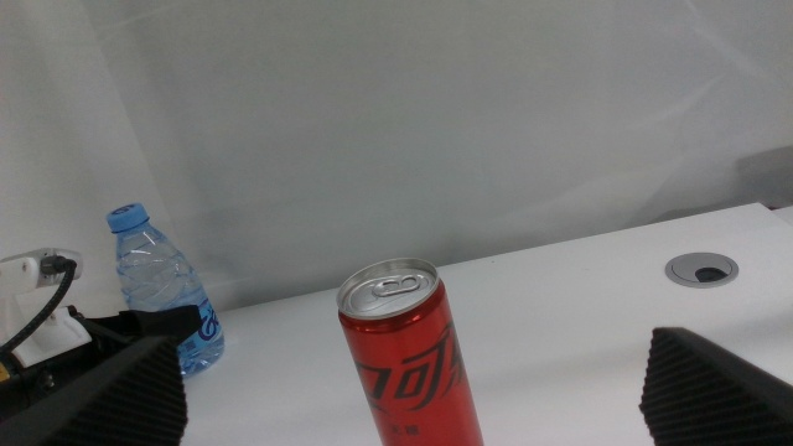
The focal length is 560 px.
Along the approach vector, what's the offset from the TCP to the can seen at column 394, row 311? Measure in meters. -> Estimated 0.128 m.
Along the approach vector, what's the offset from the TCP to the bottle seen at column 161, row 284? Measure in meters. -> Estimated 0.357 m.
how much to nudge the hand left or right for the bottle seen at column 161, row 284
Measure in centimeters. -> My estimate is 22.0 cm left.
